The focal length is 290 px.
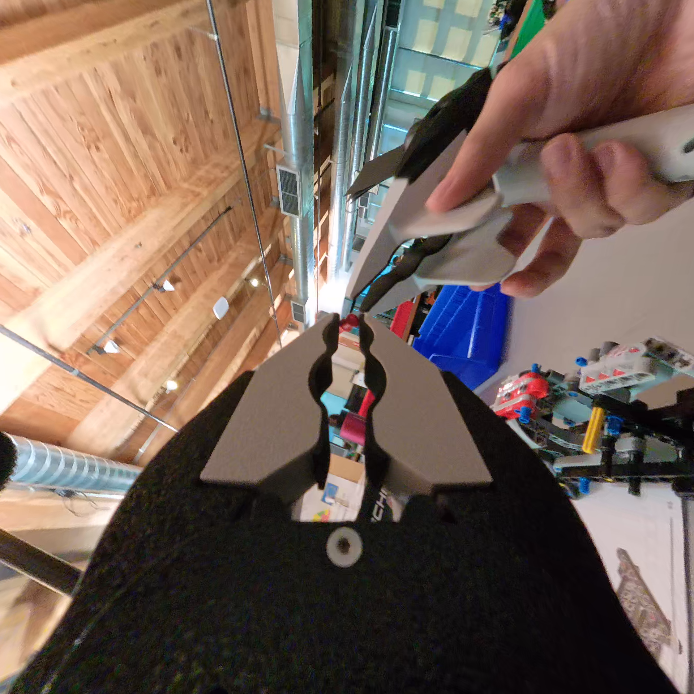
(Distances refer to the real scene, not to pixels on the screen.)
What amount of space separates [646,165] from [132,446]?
493.9 cm

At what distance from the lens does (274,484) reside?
65 millimetres

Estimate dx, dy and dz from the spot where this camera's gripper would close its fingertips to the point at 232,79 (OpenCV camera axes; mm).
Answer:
(-1257, -2932, 3057)

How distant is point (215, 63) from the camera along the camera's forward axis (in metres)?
2.924

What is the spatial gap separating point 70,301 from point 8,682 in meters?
3.802

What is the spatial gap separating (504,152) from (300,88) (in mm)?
3959

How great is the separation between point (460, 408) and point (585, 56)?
144 mm

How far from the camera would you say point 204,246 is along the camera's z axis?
376.7 cm

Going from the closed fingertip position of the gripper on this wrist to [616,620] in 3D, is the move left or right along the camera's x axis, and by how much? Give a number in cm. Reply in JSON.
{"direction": "right", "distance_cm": 4.2}

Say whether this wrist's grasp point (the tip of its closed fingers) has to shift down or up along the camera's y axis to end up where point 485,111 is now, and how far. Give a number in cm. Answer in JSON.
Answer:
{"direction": "up", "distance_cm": 8.8}

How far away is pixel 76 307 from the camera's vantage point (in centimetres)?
223.0

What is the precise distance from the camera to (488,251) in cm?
15.3

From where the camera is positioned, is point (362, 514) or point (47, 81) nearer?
point (362, 514)

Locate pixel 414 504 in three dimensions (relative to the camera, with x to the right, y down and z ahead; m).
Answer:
(0.014, 0.032, 0.059)

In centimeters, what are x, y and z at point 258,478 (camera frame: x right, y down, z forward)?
(-2.0, 2.9, 6.4)

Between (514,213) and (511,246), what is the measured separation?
0.018 metres

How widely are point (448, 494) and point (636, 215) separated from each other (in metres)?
0.141

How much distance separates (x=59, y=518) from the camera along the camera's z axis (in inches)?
95.38

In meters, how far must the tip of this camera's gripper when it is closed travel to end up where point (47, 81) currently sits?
2.587

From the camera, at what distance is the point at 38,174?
1968 mm

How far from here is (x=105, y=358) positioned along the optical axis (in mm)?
2990

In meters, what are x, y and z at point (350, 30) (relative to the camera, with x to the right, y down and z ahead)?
(0.055, -4.565, 4.200)

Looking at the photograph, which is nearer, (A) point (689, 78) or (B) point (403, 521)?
(B) point (403, 521)

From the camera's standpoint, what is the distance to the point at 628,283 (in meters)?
0.255

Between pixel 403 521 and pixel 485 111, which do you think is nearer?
pixel 403 521

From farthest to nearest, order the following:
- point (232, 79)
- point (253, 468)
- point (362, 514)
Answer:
point (232, 79) → point (362, 514) → point (253, 468)

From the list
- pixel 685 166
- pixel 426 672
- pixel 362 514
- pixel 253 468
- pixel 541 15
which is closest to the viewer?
pixel 426 672
